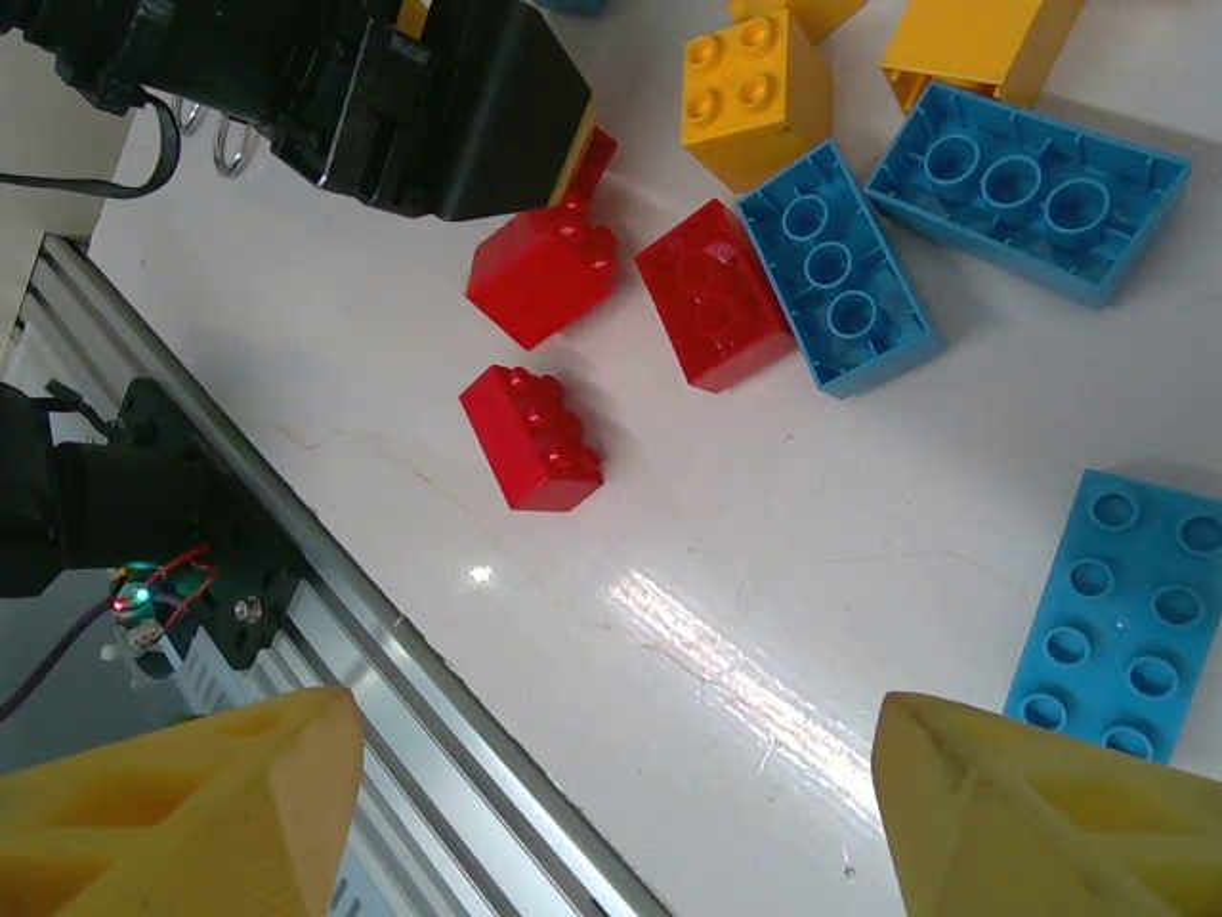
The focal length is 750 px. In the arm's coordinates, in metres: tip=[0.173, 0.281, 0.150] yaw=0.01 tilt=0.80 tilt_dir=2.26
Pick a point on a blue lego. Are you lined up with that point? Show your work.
Blue lego: at (1127, 612)
Where the gripper would land if lowered vertically: (882, 632)
Error right in the image ≈ 0.057 m
Error up in the image ≈ 0.008 m
Image right, in the arm's axes = (cos(yaw), sin(yaw)) = (cos(0.01), sin(0.01)) = (1.000, 0.010)
Image up, in the arm's axes = (-sin(yaw), cos(yaw)) = (-0.010, 1.000)
Move = error right × image right + error up × image up = 0.057 × (1.000, 0.010) + 0.008 × (-0.010, 1.000) = (0.057, 0.009) m
New position = tip + move = (0.173, 0.281) + (0.057, 0.009) = (0.230, 0.290) m
Length of the move = √(0.057² + 0.009²) = 0.058 m
Lined up (within 0.02 m)? 0.058 ≥ 0.02, so no
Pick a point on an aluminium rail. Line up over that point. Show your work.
Aluminium rail: at (384, 652)
Where the gripper would land if lowered vertically: (882, 632)
Error right in the image ≈ -0.208 m
Error up in the image ≈ -0.022 m
Image right, in the arm's axes = (cos(yaw), sin(yaw)) = (cos(0.01), sin(0.01)) = (1.000, 0.010)
Image up, in the arm's axes = (-sin(yaw), cos(yaw)) = (-0.010, 1.000)
Move = error right × image right + error up × image up = -0.208 × (1.000, 0.010) + (-0.022) × (-0.010, 1.000) = (-0.208, -0.024) m
New position = tip + move = (0.173, 0.281) + (-0.208, -0.024) = (-0.035, 0.257) m
Length of the move = √((-0.208)² + (-0.024)²) = 0.209 m
Lined up before moving (within 0.02 m)? 0.209 ≥ 0.02, so no
